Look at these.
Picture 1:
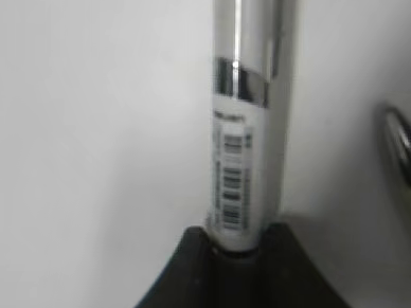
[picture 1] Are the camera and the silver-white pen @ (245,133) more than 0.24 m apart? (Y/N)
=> N.
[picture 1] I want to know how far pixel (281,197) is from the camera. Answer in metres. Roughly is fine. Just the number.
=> 0.12
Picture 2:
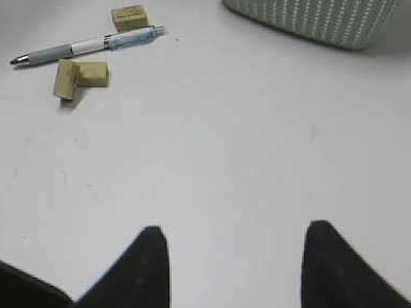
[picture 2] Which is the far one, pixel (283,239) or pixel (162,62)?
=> pixel (162,62)
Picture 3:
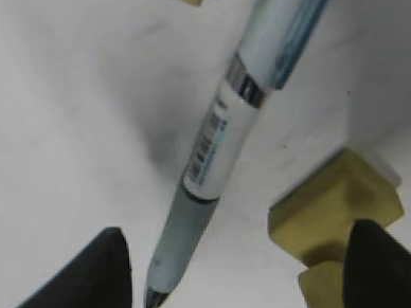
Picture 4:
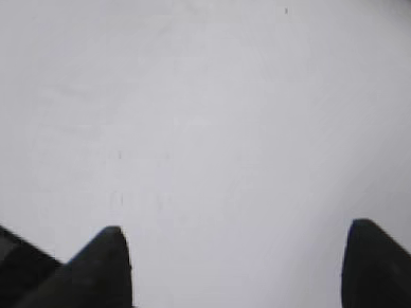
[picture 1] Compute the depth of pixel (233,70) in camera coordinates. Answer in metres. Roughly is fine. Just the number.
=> 0.10
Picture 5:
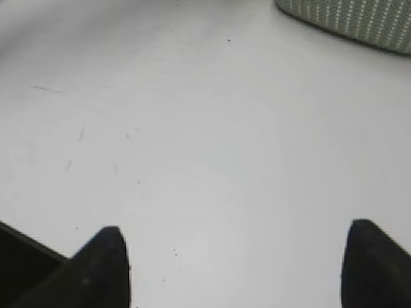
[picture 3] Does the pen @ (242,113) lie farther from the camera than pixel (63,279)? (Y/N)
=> Y.
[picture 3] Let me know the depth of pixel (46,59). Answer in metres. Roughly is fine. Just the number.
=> 0.14
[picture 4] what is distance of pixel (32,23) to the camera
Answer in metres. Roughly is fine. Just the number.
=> 0.42
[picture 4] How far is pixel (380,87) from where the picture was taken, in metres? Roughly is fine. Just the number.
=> 0.39
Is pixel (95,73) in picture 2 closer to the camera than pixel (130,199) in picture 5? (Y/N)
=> N.
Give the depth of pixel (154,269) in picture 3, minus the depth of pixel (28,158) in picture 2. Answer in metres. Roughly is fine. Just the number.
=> -0.25
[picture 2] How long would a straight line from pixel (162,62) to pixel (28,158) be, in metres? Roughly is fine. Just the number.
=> 0.15
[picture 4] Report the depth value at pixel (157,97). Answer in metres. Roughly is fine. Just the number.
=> 0.41
